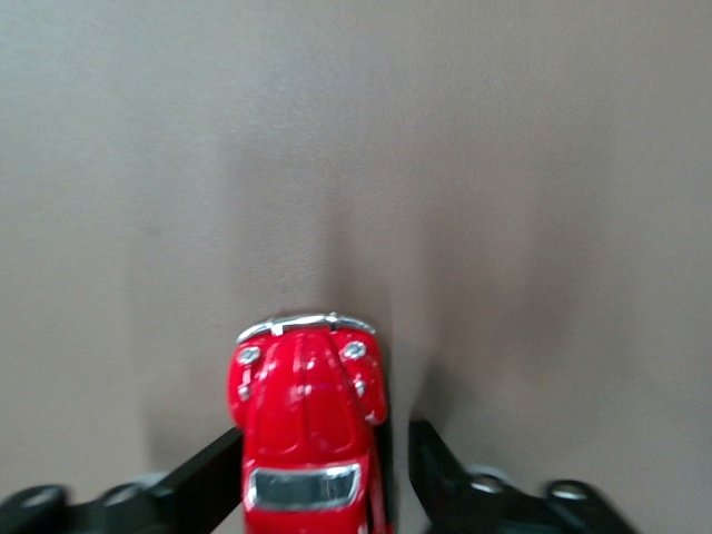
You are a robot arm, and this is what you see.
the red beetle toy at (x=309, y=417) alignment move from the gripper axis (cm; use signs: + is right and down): -0.3, -2.6
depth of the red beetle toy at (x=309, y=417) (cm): 11.9
